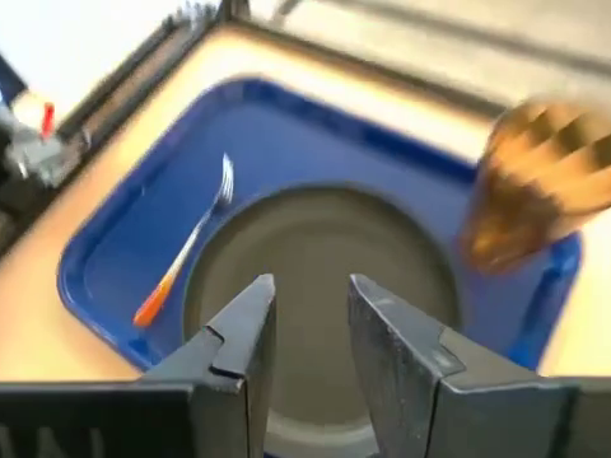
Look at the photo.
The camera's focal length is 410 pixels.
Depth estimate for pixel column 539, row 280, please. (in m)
0.400 m
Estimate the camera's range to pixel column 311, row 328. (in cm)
38.7 cm
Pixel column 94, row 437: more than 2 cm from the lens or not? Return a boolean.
True
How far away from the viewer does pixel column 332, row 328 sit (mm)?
385 mm
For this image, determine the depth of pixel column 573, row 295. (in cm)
39.5 cm
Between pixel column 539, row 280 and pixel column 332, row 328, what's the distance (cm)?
20.0 cm
